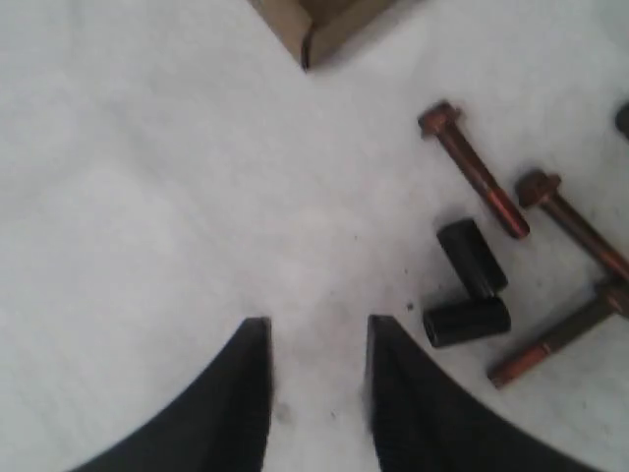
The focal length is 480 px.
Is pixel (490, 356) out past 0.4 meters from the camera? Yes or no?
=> No.
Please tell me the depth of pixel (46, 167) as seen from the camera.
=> The distance from the camera to pixel (46, 167) is 24.5 centimeters.
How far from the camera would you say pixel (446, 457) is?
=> Seen from the camera, pixel (446, 457) lies at a depth of 6.3 centimeters.
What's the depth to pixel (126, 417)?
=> The distance between the lens and pixel (126, 417) is 24.3 centimeters.
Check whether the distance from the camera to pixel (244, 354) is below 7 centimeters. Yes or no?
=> No.
